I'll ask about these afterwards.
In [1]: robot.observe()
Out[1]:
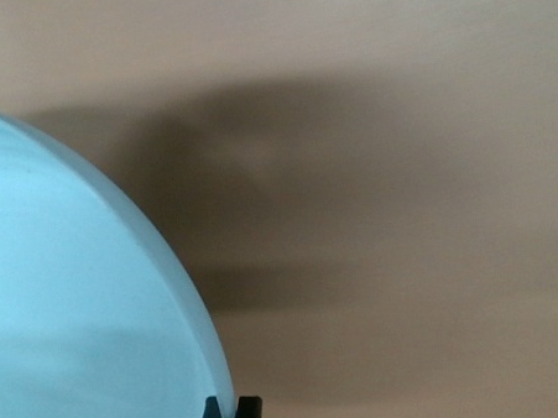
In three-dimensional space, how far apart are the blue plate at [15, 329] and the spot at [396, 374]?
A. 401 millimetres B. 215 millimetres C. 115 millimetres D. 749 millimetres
B
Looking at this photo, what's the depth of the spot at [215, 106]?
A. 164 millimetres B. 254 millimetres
B
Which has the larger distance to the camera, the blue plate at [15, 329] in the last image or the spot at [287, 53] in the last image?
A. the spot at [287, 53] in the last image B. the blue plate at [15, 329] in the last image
A
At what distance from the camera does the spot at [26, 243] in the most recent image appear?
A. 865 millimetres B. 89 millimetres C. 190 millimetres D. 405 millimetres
C
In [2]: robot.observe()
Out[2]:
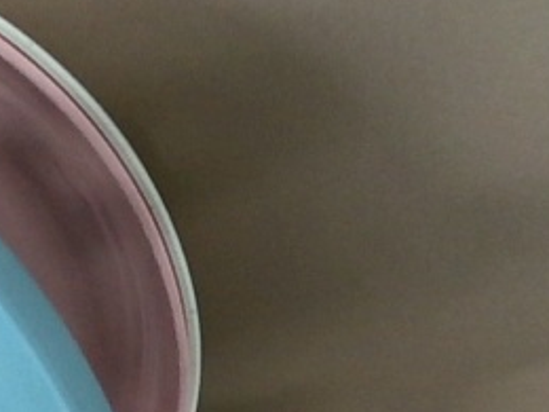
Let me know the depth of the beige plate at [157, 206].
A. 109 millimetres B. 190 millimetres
B
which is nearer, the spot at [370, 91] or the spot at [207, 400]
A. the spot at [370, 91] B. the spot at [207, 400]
A
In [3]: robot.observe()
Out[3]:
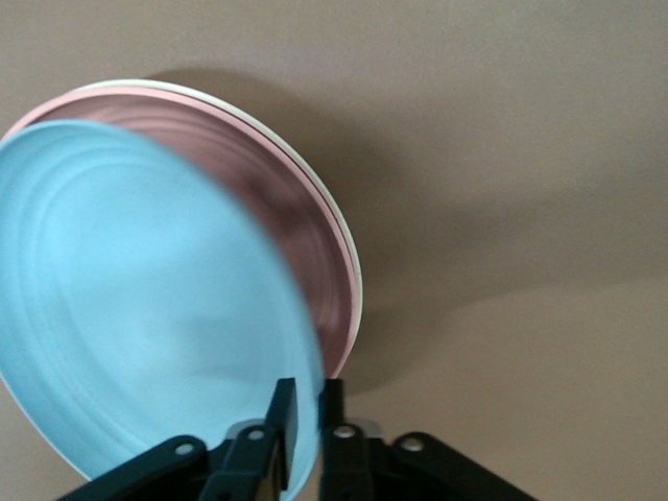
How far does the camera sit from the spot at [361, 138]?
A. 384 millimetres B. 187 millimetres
B
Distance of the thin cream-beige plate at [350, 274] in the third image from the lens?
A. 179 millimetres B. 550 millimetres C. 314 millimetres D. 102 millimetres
A
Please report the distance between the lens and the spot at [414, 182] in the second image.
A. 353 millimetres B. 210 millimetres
B
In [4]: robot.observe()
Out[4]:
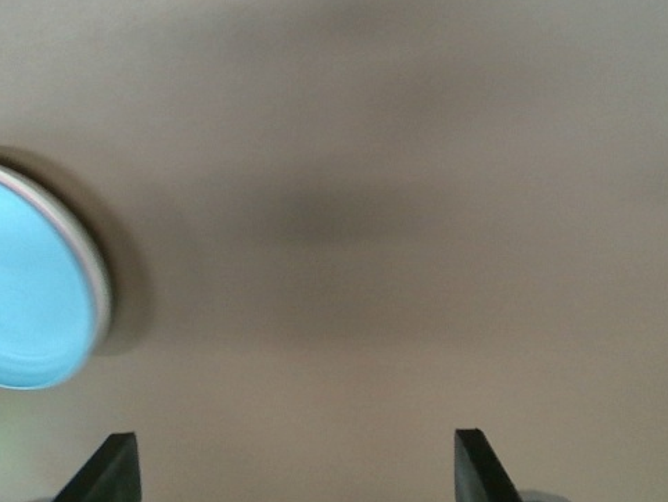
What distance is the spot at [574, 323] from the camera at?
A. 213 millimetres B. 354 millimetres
B
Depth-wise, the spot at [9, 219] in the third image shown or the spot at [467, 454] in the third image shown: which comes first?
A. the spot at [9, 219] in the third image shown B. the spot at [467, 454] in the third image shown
A
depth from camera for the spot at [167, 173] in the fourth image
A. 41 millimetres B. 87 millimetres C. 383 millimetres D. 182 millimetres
C
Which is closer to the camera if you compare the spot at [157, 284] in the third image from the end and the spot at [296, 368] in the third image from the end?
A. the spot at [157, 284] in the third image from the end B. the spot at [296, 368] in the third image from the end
A
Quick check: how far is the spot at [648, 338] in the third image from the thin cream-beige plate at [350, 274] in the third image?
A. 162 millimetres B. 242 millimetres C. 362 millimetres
A
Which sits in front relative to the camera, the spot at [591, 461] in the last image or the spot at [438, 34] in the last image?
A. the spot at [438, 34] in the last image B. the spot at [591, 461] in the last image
A
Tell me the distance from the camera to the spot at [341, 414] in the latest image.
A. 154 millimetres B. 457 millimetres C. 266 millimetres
B
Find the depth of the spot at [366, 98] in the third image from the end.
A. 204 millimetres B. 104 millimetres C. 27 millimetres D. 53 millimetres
A
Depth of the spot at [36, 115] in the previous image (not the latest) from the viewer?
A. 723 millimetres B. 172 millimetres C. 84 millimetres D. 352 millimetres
B
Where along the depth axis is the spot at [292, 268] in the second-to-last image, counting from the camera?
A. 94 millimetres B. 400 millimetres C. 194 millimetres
C
